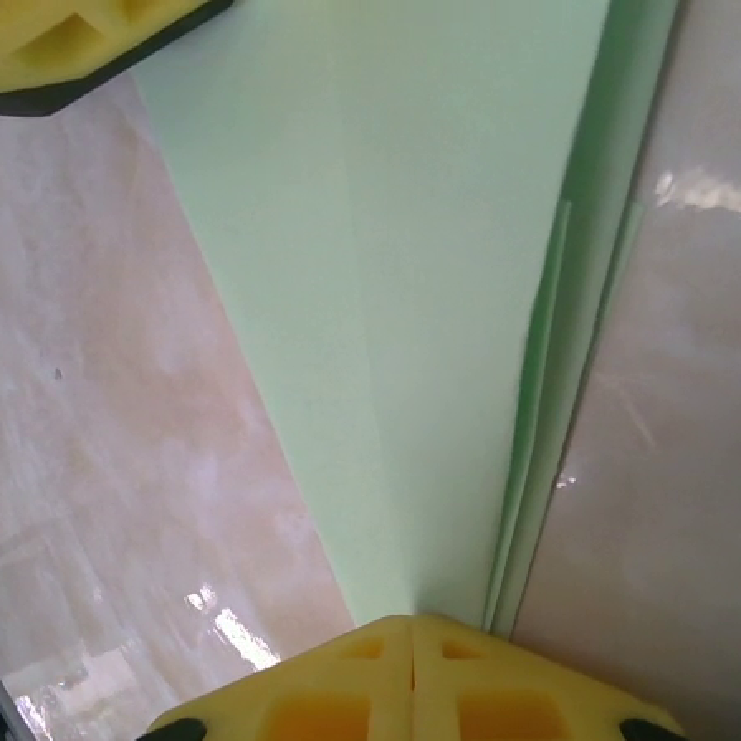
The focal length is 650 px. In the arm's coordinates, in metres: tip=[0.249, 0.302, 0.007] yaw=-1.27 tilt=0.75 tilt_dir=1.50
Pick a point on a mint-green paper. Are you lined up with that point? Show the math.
Mint-green paper: at (368, 152)
Where the gripper would land if lowered vertically: (427, 644)
Offset right in the image ≈ -0.008 m
Offset up in the image ≈ 0.068 m
Image right, in the arm's axes = (cos(yaw), sin(yaw)) = (cos(-1.27), sin(-1.27)) = (0.296, -0.955)
Image up, in the arm's axes = (-sin(yaw), cos(yaw)) = (0.955, 0.296)
Move = offset right × image right + offset up × image up = -0.008 × (0.296, -0.955) + 0.068 × (0.955, 0.296) = (0.063, 0.028) m
New position = tip + move = (0.249, 0.302) + (0.063, 0.028) = (0.312, 0.330) m
Length of the move = √(0.063² + 0.028²) = 0.069 m
Lined up (within 0.02 m)? 0.069 ≥ 0.02, so no
